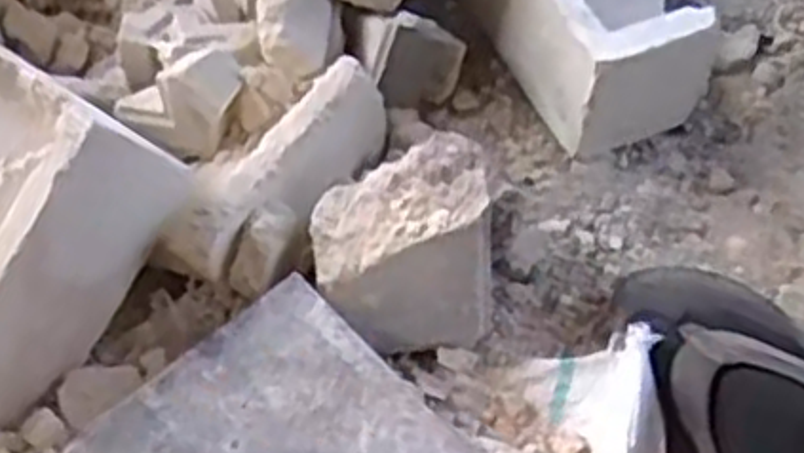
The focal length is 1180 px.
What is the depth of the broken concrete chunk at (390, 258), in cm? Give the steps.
Edge pixels: (430, 132), (430, 351)
Physical size ≈ 13.5 cm
Size in pixels = 351 - 132 = 219 px
Distance = focal length × physical size / size in pixels = 1180 × 13.5 / 219 = 72.7 cm
